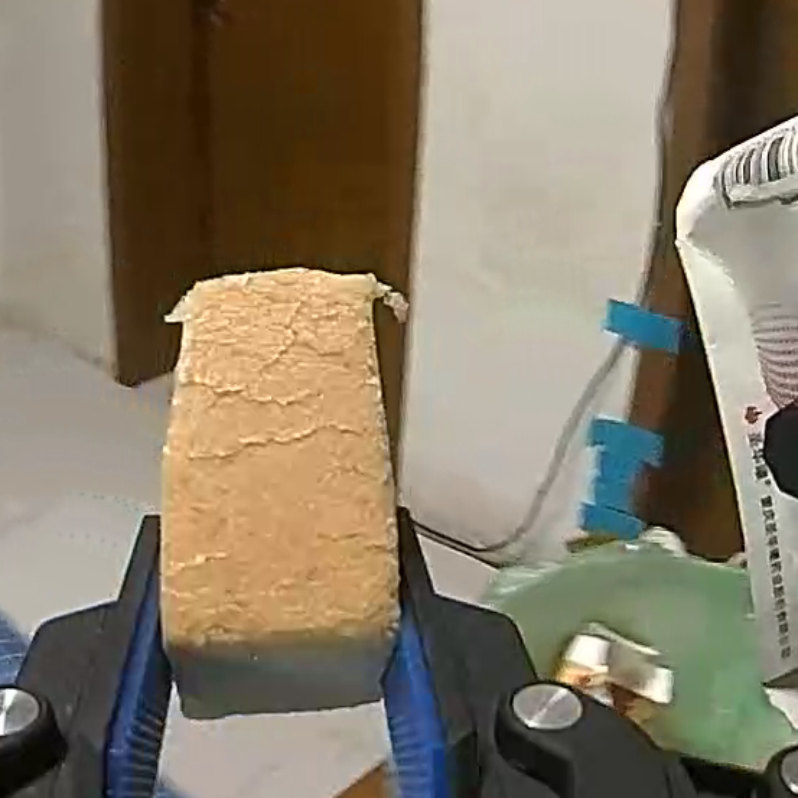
- How far should the jaws open to grab the tan rectangular sponge block at (274, 475)? Measure in cm. Round it.
- 3 cm.
- How far back from the lens is the tan rectangular sponge block at (274, 475)? Measure in cm. Round it.
- 11 cm.
